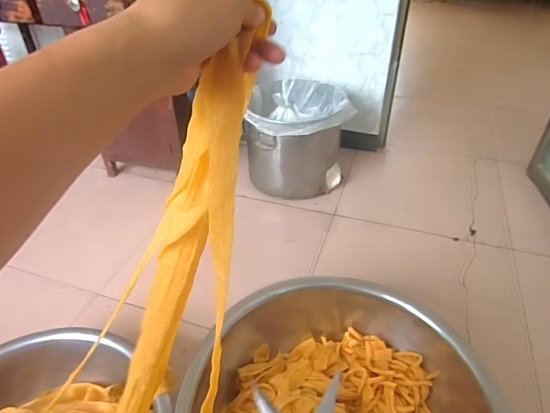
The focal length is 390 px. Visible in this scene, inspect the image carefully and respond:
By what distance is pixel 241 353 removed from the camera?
948mm

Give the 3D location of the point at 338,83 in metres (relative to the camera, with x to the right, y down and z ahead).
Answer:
(0.294, -0.576, 1.822)

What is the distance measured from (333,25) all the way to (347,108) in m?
0.477

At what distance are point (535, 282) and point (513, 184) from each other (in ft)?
2.198

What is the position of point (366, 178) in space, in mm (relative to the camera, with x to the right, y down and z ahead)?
(424, -133, 1819)

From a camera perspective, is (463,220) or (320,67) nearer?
(463,220)

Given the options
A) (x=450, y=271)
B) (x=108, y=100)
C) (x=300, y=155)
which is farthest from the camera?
(x=300, y=155)

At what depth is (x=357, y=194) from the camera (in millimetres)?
1712

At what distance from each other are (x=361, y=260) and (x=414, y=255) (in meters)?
0.195

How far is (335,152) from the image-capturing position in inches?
62.85

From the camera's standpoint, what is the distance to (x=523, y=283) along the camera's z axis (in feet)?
4.145

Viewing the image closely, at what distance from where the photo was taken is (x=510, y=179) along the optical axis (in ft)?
5.967

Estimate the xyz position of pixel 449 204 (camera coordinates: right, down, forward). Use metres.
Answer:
(0.754, -0.009, 1.695)

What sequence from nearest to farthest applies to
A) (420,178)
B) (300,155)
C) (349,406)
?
(349,406) → (300,155) → (420,178)

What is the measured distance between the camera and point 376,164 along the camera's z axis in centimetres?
192.5

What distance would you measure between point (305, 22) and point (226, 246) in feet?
5.268

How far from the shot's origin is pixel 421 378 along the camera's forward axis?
0.926 metres

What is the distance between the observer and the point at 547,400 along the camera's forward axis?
3.126 ft

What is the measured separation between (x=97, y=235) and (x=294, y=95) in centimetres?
109.1

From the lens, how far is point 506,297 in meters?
1.220

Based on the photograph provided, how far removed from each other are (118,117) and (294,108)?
1.611 m

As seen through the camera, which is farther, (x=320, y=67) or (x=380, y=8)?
(x=320, y=67)

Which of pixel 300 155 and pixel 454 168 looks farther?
pixel 454 168
